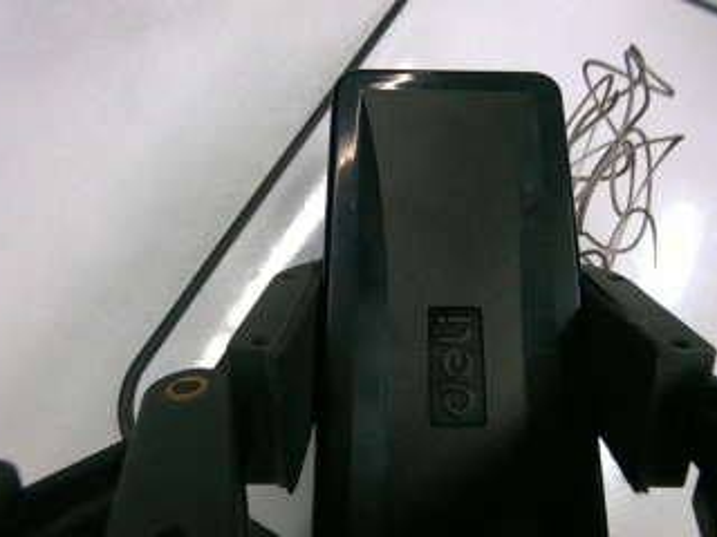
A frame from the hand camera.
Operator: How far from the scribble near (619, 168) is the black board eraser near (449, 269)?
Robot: Somewhere around 3.5 inches.
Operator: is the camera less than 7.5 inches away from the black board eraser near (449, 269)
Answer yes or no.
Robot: Yes.
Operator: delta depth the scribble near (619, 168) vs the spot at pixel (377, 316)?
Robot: 2.3 inches farther.
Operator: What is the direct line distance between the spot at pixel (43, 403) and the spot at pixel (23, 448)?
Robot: Roughly 0.4 inches in a straight line.
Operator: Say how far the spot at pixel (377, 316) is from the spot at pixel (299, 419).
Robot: roughly 0.8 inches
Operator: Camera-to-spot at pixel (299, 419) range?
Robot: That's 2.9 inches.
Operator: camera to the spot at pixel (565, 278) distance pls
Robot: It's 3.1 inches away.
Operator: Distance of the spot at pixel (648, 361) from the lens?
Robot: The depth is 2.4 inches.
